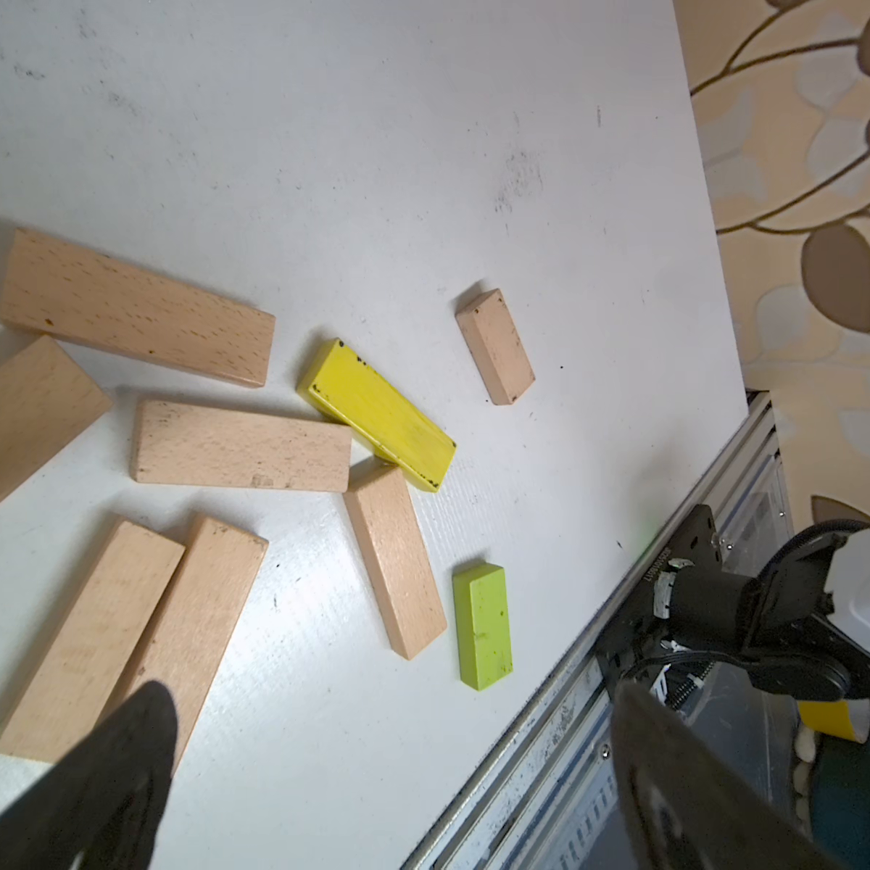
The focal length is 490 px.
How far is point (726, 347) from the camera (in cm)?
49.6
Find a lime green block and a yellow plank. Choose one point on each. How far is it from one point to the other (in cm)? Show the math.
Lime green block: at (481, 584), depth ≈ 27.2 cm
Yellow plank: at (346, 388), depth ≈ 22.3 cm
Gap across the image ≈ 12.2 cm
Depth gap = 27.2 − 22.3 = 4.9 cm
Straight-line distance = √(gap across the image² + depth gap²) = √(12.2² + 4.9²) = 13.1 cm
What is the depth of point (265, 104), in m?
0.215
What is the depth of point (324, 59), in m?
0.231
